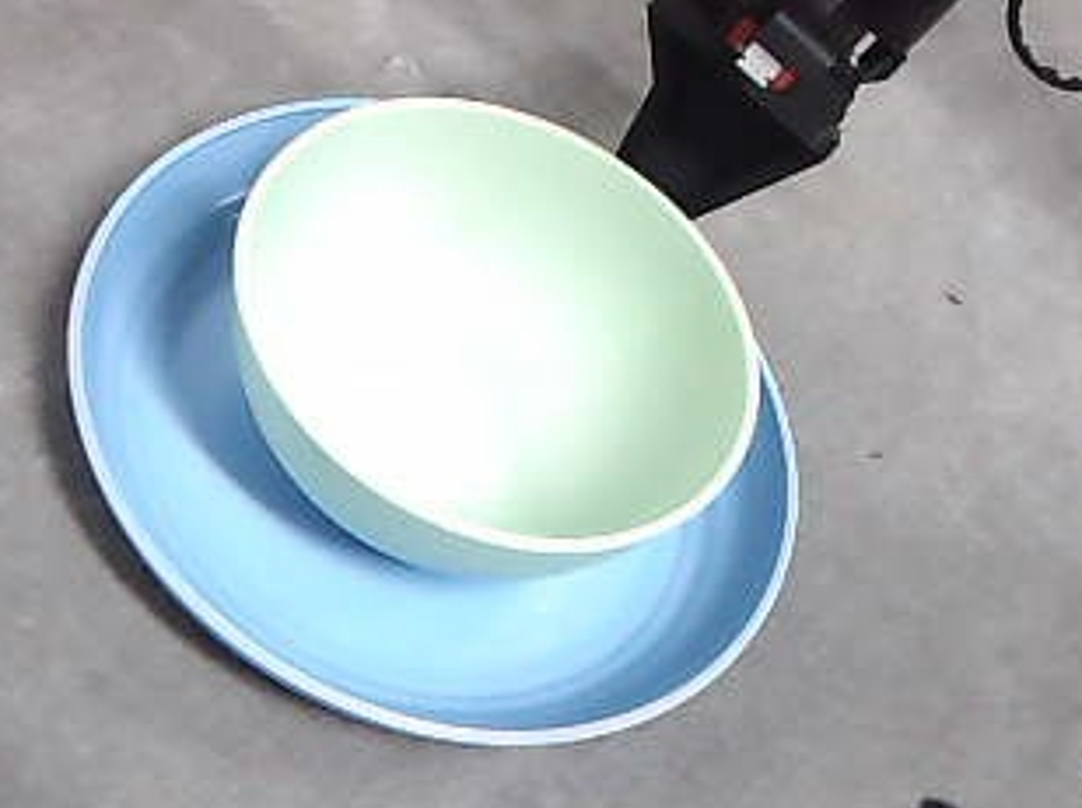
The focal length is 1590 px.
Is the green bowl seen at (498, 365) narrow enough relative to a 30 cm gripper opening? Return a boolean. True
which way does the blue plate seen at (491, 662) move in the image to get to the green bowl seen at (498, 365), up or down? Up
